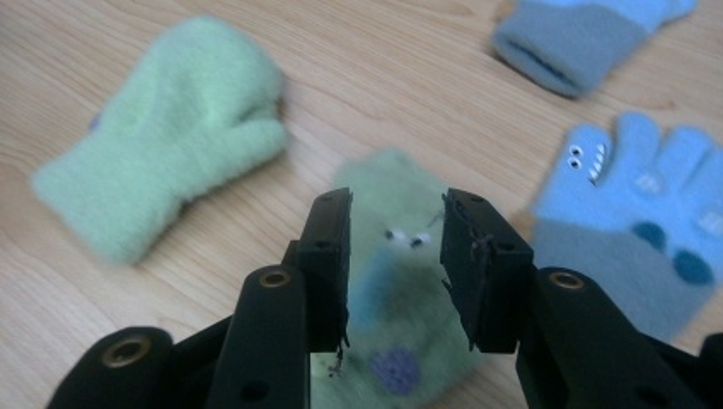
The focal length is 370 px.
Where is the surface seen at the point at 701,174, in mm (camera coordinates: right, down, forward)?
(151, -13, 163)

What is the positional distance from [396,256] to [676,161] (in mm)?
149

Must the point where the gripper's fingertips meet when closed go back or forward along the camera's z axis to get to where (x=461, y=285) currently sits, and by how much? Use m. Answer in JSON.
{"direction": "back", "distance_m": 0.027}

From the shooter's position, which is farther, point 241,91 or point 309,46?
point 309,46

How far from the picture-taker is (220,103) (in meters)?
0.16

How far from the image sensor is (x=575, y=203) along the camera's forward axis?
0.16 m

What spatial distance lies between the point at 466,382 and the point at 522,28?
0.560ft

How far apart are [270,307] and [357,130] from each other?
0.429 ft

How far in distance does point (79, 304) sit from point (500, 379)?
0.544ft

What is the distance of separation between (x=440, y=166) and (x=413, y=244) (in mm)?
74

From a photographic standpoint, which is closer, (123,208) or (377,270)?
(377,270)

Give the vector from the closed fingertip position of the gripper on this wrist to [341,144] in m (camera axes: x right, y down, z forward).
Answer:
(-0.018, -0.035, 0.065)

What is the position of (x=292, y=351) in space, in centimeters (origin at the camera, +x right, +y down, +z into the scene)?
(-1.0, 2.1, 5.3)

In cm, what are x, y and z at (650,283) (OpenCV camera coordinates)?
(10.9, 3.0, 13.8)

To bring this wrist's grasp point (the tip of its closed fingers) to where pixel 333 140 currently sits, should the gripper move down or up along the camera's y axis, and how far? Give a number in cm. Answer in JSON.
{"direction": "up", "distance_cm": 3.7}

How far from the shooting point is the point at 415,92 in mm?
191

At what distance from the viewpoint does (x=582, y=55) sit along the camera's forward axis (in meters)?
0.18

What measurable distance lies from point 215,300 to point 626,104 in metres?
0.22

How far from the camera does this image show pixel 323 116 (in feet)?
0.60

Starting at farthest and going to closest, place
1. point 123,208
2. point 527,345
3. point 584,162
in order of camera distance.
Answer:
point 584,162 → point 123,208 → point 527,345

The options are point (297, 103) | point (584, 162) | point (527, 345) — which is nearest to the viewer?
point (527, 345)

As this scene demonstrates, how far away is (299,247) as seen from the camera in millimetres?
76

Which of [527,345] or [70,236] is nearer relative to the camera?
[527,345]

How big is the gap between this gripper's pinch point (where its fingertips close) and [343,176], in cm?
6.3

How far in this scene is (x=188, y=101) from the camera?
159 mm

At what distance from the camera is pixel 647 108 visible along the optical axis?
18.9 cm

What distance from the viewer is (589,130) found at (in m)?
0.17
